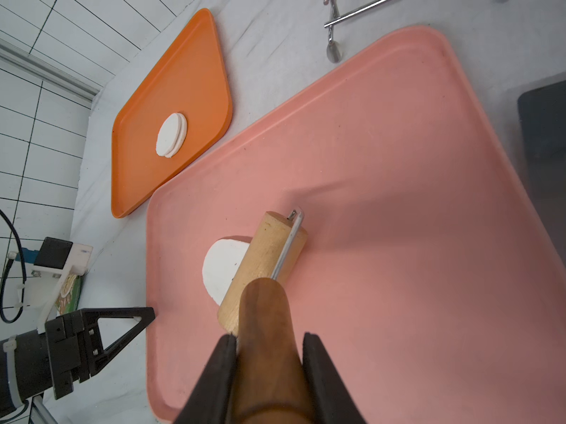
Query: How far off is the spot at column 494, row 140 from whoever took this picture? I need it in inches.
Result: Roughly 5.5 inches.
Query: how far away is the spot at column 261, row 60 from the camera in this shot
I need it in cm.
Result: Roughly 27.1 centimetres.
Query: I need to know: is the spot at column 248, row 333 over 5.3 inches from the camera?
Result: No.
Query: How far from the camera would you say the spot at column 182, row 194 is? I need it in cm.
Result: Roughly 31.0 centimetres.
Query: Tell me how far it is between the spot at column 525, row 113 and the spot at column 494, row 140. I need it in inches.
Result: Roughly 0.9 inches.
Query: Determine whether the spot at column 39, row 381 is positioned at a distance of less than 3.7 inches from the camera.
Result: No.
